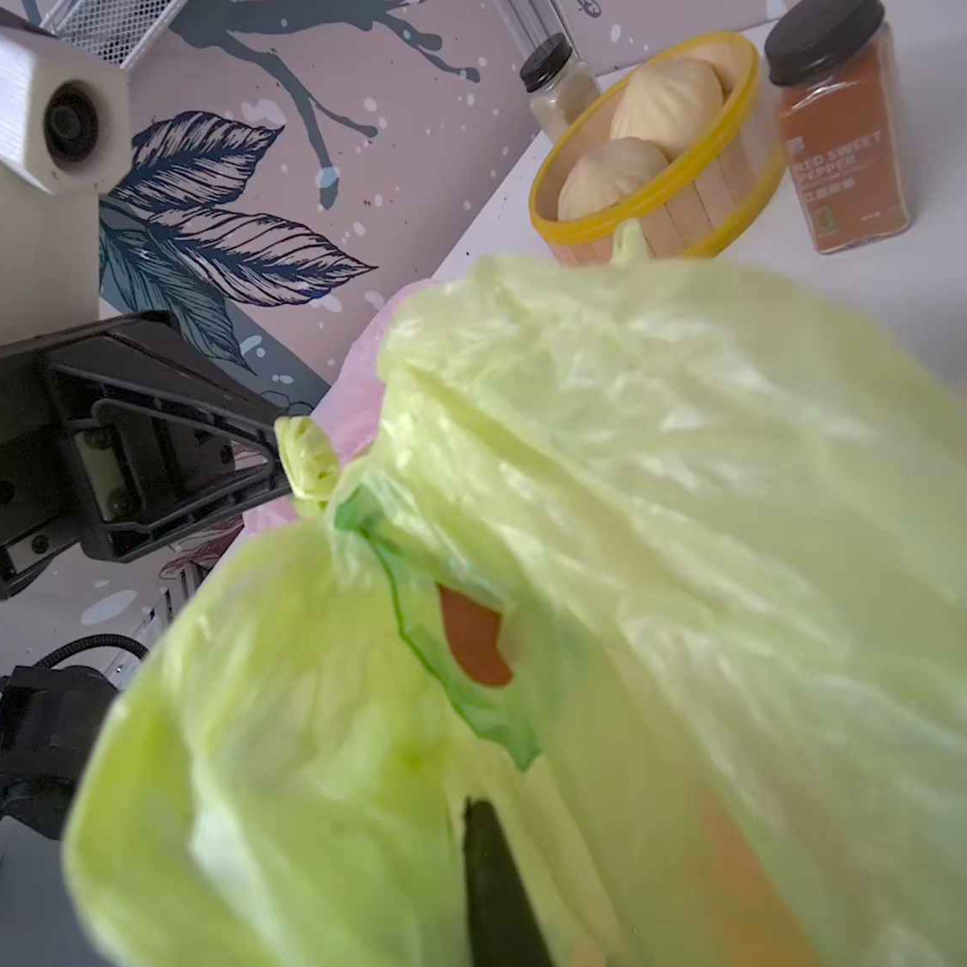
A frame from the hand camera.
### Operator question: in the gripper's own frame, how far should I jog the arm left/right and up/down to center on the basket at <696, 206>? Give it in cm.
15cm right / 8cm up

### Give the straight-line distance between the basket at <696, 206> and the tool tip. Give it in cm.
roughly 37cm

